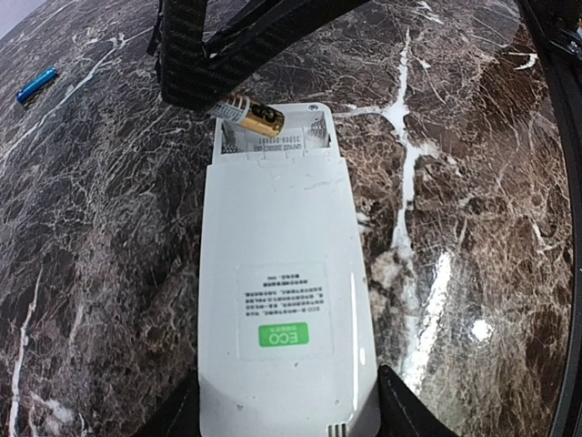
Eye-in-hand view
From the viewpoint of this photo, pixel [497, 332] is 3.9 inches away.
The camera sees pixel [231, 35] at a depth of 3.3 inches.
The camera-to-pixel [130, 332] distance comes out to 4.2 inches.
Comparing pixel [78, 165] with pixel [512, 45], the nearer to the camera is pixel [78, 165].
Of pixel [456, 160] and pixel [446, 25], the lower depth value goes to pixel [456, 160].
